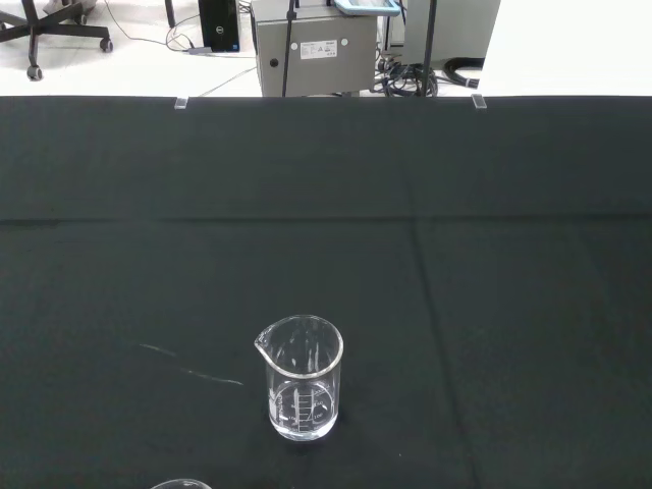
1. Is the camera closer to the spot at pixel column 466, row 445 than to the grey equipment box at pixel column 321, row 46? True or false?
true
2. Camera-to-spot at pixel column 172, row 272 range? Roughly is fine. Spell it out.
twenty-eight inches
3. From where this photo was taken, how far away is the spot at pixel column 166, row 44? Roughly is fine. Spell it out.
one hundred three inches
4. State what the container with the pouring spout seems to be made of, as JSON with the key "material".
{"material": "clear glass"}
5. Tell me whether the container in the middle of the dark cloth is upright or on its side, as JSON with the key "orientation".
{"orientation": "upright"}
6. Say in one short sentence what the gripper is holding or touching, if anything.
No gripper fingers are visible, and nothing is clearly being held.
